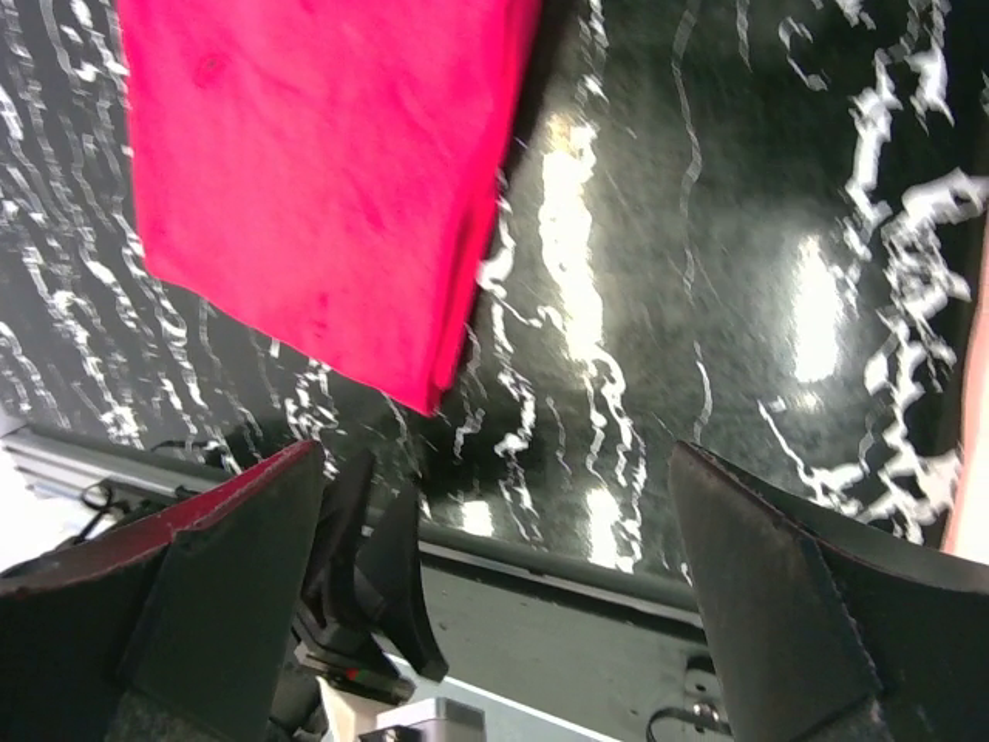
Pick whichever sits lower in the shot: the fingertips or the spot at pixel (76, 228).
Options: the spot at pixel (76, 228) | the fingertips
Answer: the fingertips
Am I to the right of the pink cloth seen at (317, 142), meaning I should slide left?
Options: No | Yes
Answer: Yes
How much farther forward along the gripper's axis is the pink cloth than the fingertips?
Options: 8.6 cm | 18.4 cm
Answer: 18.4 cm
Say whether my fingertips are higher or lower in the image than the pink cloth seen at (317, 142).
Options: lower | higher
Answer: lower
